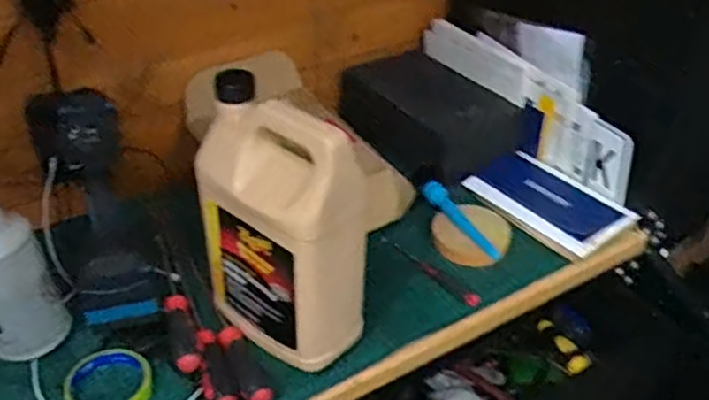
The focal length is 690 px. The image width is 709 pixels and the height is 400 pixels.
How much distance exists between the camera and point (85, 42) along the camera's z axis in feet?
3.012

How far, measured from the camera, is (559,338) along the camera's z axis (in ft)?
3.409

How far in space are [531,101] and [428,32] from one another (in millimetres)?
211

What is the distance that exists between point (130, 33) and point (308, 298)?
1.661 feet

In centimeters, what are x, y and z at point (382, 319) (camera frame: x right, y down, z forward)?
(3.3, 14.1, 81.1)

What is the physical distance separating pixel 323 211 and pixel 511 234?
376mm

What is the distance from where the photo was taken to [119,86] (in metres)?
1.107

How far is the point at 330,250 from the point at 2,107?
51.3 cm

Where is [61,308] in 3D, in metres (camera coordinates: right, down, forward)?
(-0.327, 0.121, 0.772)

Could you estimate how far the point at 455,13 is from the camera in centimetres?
111.9

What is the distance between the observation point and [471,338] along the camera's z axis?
832 millimetres

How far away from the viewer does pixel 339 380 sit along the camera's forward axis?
755 mm

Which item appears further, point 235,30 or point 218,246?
point 235,30

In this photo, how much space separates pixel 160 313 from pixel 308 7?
0.497 meters

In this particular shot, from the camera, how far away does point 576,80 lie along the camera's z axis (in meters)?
0.934

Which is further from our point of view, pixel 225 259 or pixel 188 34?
pixel 188 34

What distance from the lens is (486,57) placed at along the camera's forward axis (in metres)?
1.089

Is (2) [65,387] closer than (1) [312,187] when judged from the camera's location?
No

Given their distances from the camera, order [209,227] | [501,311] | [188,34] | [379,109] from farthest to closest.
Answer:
[379,109] → [188,34] → [501,311] → [209,227]

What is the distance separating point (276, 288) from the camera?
691mm

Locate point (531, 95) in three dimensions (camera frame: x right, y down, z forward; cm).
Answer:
(27.0, -16.0, 105.4)

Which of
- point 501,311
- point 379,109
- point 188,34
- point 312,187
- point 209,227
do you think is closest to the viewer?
point 312,187

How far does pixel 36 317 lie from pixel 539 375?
0.667m
